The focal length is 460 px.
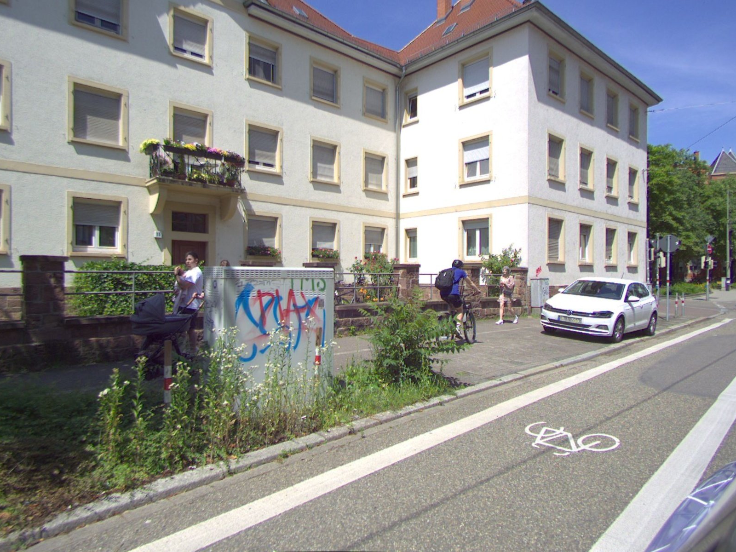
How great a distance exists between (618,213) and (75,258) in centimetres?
2171

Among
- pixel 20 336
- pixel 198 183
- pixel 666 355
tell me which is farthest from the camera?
pixel 198 183

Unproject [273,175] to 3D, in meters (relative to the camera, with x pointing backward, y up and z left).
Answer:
(-16.00, 3.46, 3.38)

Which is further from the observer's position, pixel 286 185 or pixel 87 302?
pixel 286 185

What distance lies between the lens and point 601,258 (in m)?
20.4

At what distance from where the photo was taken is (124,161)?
12.6 meters

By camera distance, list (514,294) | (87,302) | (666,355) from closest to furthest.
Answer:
(87,302) < (666,355) < (514,294)

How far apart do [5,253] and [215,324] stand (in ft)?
31.9

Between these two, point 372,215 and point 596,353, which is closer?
point 596,353

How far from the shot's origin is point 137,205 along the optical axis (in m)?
12.8

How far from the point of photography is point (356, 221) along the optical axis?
61.5ft

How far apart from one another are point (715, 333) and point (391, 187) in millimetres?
12092

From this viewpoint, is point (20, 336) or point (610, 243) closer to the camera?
point (20, 336)

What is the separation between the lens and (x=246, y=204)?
15.2m

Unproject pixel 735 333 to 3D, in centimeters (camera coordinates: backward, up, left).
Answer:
(-1281, -144, -965)

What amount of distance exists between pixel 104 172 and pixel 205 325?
10.0m

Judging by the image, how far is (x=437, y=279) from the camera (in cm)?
907

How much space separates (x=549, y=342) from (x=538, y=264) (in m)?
6.88

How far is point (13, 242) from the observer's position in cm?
1081

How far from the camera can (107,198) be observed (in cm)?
1229

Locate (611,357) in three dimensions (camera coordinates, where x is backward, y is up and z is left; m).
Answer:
(-9.11, -1.50, -4.63)

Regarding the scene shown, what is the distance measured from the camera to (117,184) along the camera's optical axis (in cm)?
1246

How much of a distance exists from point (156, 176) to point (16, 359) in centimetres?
732
